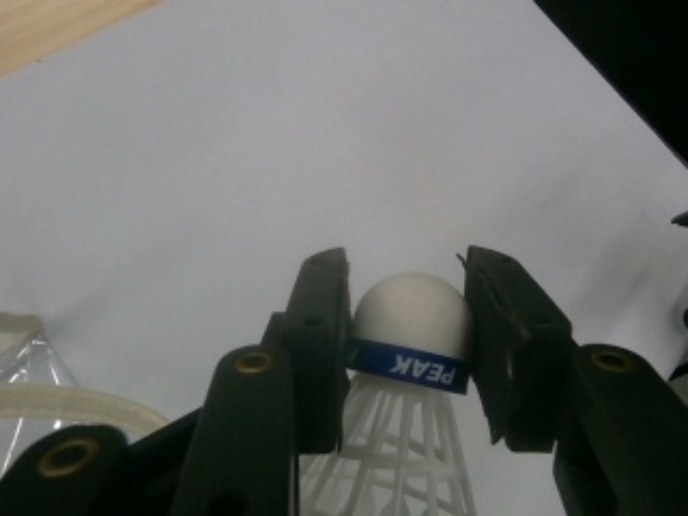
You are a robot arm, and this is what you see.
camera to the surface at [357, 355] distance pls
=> About 8.9 cm
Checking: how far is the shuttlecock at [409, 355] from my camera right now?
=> About 8.7 cm
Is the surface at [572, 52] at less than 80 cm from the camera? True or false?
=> True
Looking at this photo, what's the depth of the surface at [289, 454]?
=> About 5.4 cm
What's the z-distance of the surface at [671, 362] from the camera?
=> About 38.7 cm
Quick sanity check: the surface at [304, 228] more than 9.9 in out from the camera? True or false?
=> True
